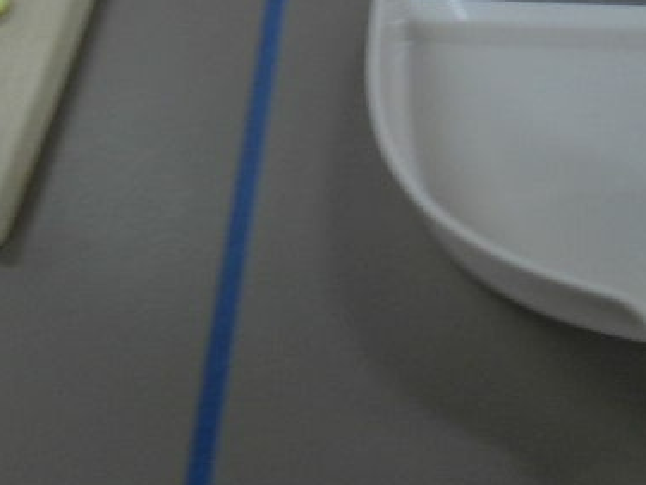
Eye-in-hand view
Along the viewing direction, how far away is pixel (x=170, y=348)?
(A) 16.1 centimetres
(B) 7.9 centimetres
(C) 32.9 centimetres
(C) 32.9 centimetres
Looking at this photo, what's the depth of pixel (x=566, y=386)?
(A) 29.8 centimetres
(B) 6.8 centimetres
(C) 14.2 centimetres
(D) 3.2 centimetres
(A) 29.8 centimetres
Report the depth value at pixel (x=40, y=382).
(A) 23.7 centimetres
(B) 16.9 centimetres
(C) 33.2 centimetres
(C) 33.2 centimetres
How far does pixel (x=609, y=76) lie from the point of view of this shot?
(A) 34.1 centimetres
(B) 54.1 centimetres
(A) 34.1 centimetres
